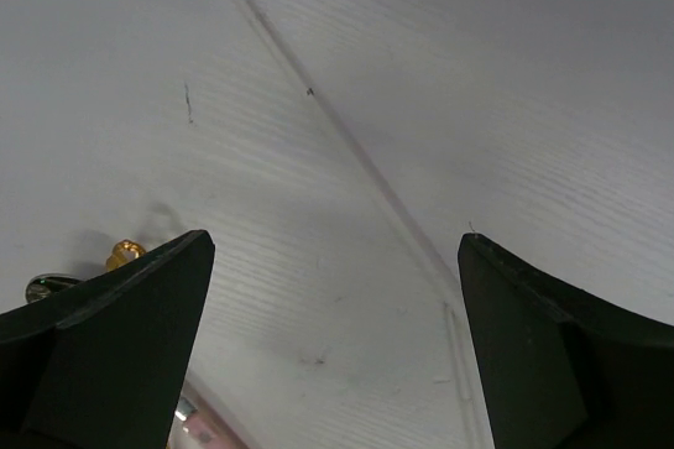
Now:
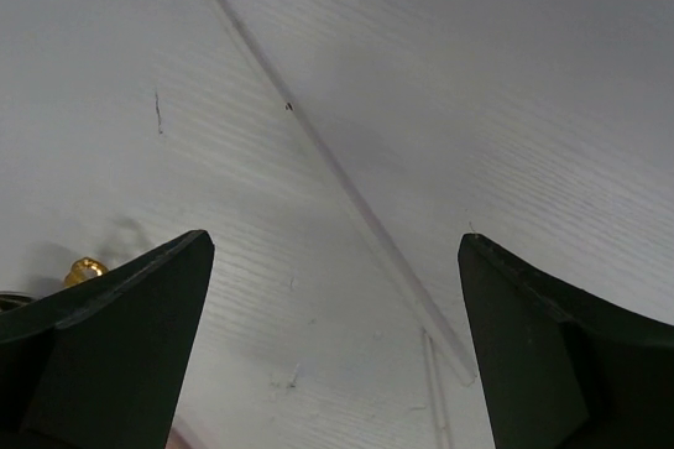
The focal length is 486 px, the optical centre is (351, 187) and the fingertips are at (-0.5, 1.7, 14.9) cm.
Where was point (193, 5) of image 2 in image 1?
[218, 0]
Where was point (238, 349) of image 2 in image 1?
[268, 327]
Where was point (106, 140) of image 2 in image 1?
[140, 130]
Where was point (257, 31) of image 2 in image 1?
[279, 22]
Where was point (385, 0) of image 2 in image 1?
out of view
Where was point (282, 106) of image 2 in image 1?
[304, 92]
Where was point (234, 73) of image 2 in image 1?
[258, 63]
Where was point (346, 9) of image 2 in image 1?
out of view
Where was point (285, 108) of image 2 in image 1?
[306, 93]
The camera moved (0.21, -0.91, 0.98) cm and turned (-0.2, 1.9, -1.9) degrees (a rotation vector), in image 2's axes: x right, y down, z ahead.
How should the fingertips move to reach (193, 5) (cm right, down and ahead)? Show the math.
In image 1: (218, 0)
Lens distortion: small
With the camera's turn undone = (218, 0) rotated by (0.2, -1.9, 1.9) degrees = (207, -8)
Parallax in x = 207 - 193 = 14 px
Pixels from centre = 207 - 351 = -144 px
Depth = (focal length * move right - pixels from centre * move ahead) / parallax = (486 * 0.21 - (-144) * 0.98) / 14 = (102.06 - (-141.12)) / 14 = 243.18 / 14 = 17.4 cm
Right of the camera = (x - centre x) * depth / focal length = (193 - 351) * 17.4 / 486 = -5.7 cm
Down from the camera = (y - centre y) * depth / focal length = (5 - 187) * 17.4 / 486 = -6.5 cm
Offset = (right, down, depth) - fingertips = (-5.7, -6.5, 17.4) - (-0.5, 1.7, 14.9) = (-5.2, -8.2, 2.5) cm
If I closed now, would that point be between the fingertips? no
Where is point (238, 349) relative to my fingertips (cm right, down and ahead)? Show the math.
In image 1: (268, 327)
Lens distortion: small
With the camera's turn undone = (268, 327) rotated by (0.2, -1.9, 1.9) degrees = (247, 323)
Parallax in y = 323 - 349 = -26 px
Pixels from centre = 323 - 187 = 136 px
Depth = (focal length * move down - pixels from centre * move ahead) / parallax = (486 * (-0.91) - 136 * 0.98) / (-26) = (-442.26 - 133.28) / (-26) = -575.54 / (-26) = 22.1 cm
Right of the camera = (x - centre x) * depth / focal length = (238 - 351) * 22.1 / 486 = -5.1 cm
Down from the camera = (y - centre y) * depth / focal length = (349 - 187) * 22.1 / 486 = 7.4 cm
Offset = (right, down, depth) - fingertips = (-5.1, 7.4, 22.1) - (-0.5, 1.7, 14.9) = (-4.6, 5.7, 7.2) cm
If I closed now, would that point be between the fingertips? no
